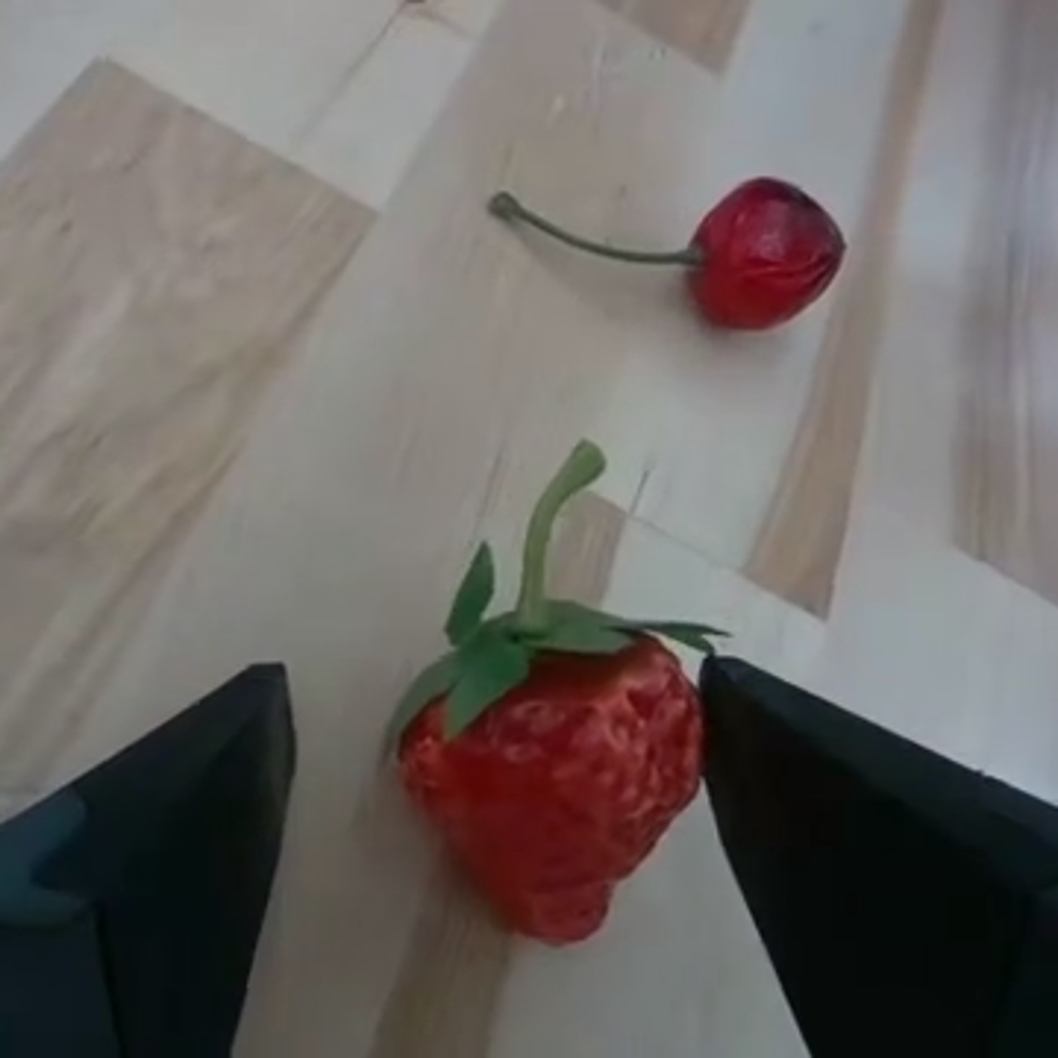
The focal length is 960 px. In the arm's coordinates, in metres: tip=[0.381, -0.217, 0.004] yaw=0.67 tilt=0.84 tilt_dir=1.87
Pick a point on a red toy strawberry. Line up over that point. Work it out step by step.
Red toy strawberry: pixel (559, 771)
Going straight down, the gripper lands at: (485, 705)
Offset right in the image ≈ -0.001 m
Offset up in the image ≈ -0.011 m
Image right, in the arm's axes = (cos(yaw), sin(yaw)) = (cos(0.67), sin(0.67)) = (0.784, 0.621)
Image up, in the arm's axes = (-sin(yaw), cos(yaw)) = (-0.621, 0.784)
Move = offset right × image right + offset up × image up = -0.001 × (0.784, 0.621) + (-0.011) × (-0.621, 0.784) = (0.006, -0.009) m
Target = tip + move = (0.381, -0.217) + (0.006, -0.009) = (0.387, -0.226) m
Length of the move = √(0.006² + (-0.009)²) = 0.011 m
Lined up to begin with (within 0.02 m)? 0.011 < 0.02, so yes
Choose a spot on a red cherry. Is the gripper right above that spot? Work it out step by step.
Red cherry: pixel (765, 251)
Going straight down, the gripper lands at: (485, 705)
Offset right in the image ≈ 0.045 m
Offset up in the image ≈ 0.070 m
Image right, in the arm's axes = (cos(yaw), sin(yaw)) = (cos(0.67), sin(0.67)) = (0.784, 0.621)
Image up, in the arm's axes = (-sin(yaw), cos(yaw)) = (-0.621, 0.784)
Move = offset right × image right + offset up × image up = 0.045 × (0.784, 0.621) + 0.070 × (-0.621, 0.784) = (-0.008, 0.083) m
Target = tip + move = (0.381, -0.217) + (-0.008, 0.083) = (0.373, -0.134) m
Length of the move = √((-0.008)² + 0.083²) = 0.083 m
Lined up (within 0.02 m)? 0.083 ≥ 0.02, so no
